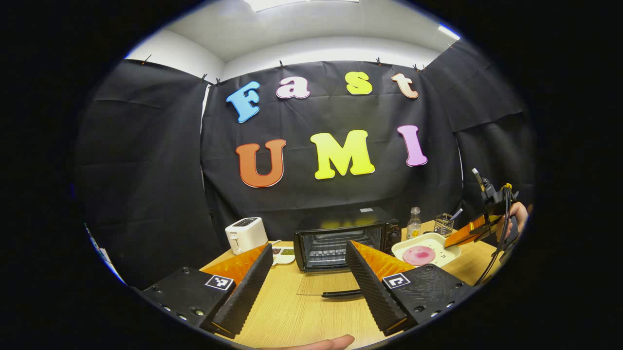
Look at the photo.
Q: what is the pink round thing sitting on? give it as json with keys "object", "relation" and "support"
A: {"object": "pink round thing", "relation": "on", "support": "white tray"}
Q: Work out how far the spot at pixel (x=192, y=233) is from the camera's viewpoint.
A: 65.6 cm.
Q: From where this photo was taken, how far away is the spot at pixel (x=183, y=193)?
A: Maybe 66.1 cm.
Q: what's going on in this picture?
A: a fisheye view past two black and orange gripper jaws shows a wooden table with kitchen things on it, in front of a black curtain with colourful letters spelling "fast umi".
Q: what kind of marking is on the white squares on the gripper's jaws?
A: black and white tag patterns
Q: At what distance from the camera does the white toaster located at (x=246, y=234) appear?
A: 57.6 cm from the camera.
